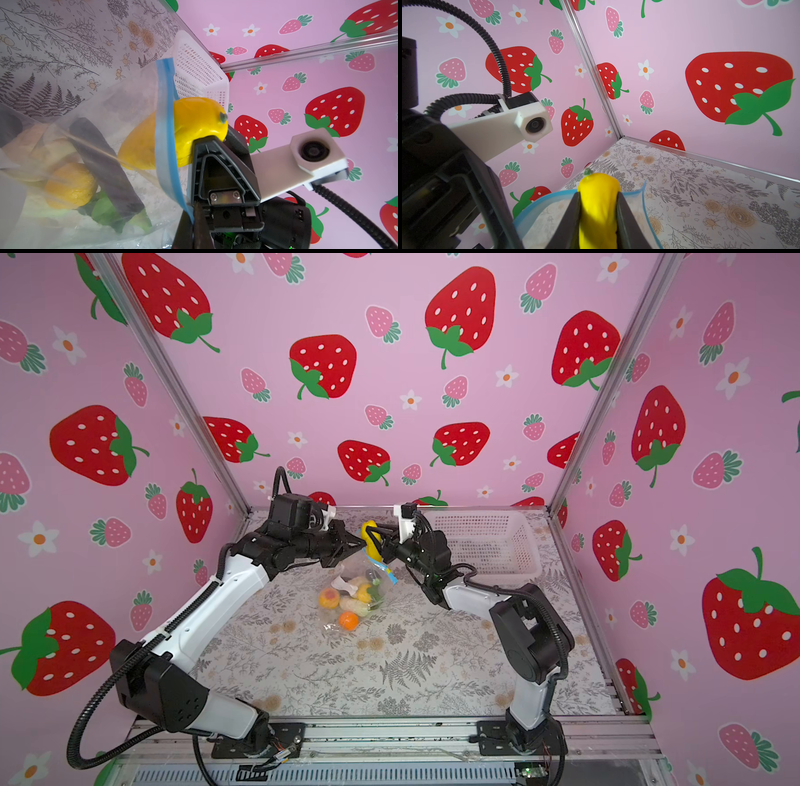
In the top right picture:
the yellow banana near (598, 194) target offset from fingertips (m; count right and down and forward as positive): [0.001, -0.014, -0.006]
